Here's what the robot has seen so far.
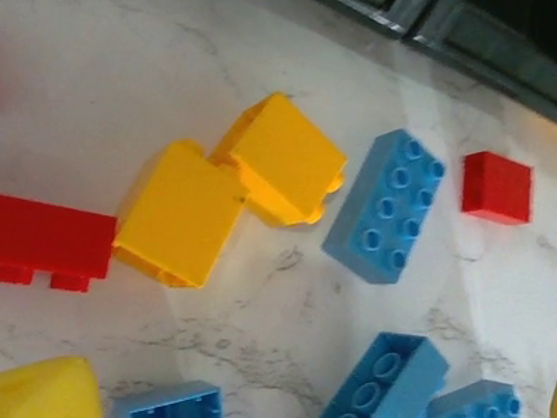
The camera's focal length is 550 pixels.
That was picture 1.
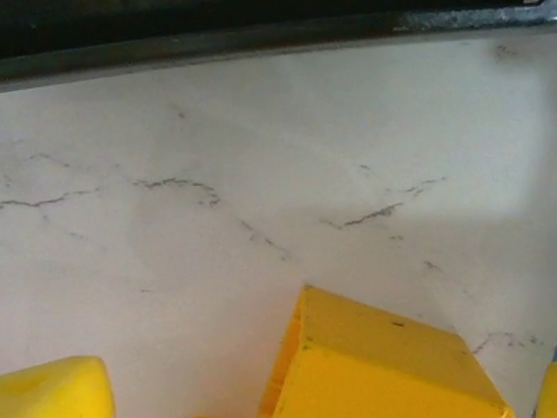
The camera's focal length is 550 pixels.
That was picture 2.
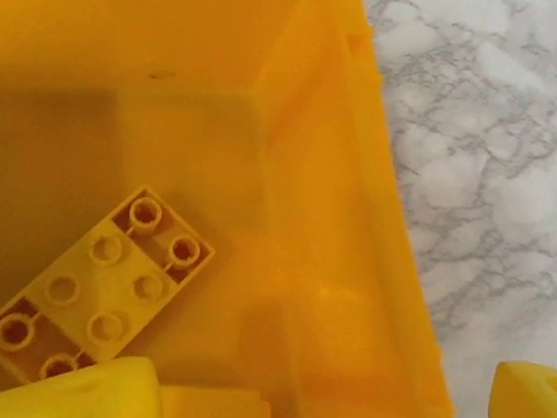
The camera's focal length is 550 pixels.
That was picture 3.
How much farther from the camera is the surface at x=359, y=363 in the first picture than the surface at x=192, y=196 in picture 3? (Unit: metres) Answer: 0.043
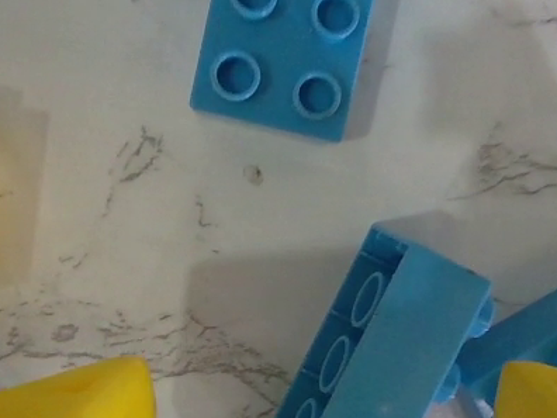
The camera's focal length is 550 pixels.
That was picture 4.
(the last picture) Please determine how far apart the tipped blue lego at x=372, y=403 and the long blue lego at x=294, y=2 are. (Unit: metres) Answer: 0.079
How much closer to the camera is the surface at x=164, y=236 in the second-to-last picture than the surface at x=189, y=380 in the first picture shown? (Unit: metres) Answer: 0.029
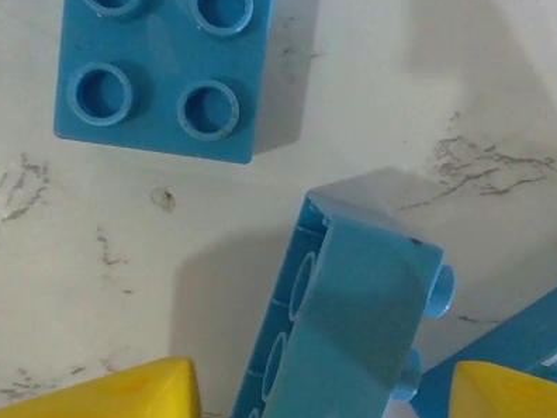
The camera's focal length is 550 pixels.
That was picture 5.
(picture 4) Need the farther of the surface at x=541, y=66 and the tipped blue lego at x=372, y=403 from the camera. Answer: surface at x=541, y=66
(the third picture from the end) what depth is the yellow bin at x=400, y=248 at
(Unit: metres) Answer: 0.136
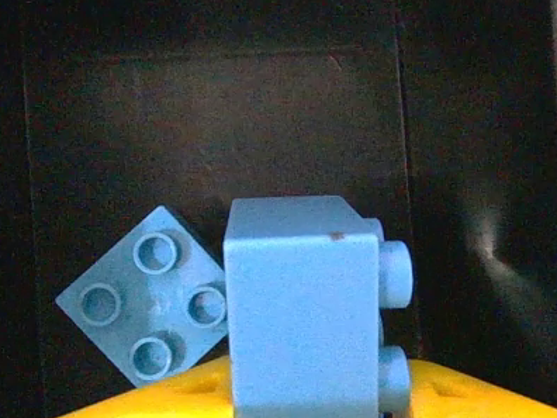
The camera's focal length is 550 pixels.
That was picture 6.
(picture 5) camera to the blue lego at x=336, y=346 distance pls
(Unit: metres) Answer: 0.085
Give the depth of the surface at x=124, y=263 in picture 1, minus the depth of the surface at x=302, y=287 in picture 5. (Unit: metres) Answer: 0.110
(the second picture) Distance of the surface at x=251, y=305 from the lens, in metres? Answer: 0.124
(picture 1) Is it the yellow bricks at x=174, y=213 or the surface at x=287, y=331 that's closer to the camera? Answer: yellow bricks at x=174, y=213
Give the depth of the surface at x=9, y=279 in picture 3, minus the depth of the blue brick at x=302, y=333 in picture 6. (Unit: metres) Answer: 0.102
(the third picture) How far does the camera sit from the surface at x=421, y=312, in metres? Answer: 0.132
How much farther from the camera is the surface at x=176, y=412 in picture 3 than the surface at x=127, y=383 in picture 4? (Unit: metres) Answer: 0.064
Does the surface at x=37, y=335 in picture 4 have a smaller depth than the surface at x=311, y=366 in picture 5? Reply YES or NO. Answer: NO
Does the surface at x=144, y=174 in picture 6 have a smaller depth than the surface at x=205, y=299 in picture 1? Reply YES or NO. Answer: YES
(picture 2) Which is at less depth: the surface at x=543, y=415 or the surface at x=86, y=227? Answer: surface at x=543, y=415
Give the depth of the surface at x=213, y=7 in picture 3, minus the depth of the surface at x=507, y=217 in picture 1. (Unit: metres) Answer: -0.111
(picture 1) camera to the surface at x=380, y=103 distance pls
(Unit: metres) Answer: 0.266
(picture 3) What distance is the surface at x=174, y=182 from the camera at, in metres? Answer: 0.198
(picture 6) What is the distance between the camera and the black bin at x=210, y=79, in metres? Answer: 0.145
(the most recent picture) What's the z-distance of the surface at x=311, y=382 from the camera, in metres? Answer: 0.074
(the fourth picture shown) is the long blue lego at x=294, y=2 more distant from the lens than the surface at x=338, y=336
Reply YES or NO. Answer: NO
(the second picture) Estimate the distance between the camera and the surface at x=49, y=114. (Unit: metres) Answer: 0.119
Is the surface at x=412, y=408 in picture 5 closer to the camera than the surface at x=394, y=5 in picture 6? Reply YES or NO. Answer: YES
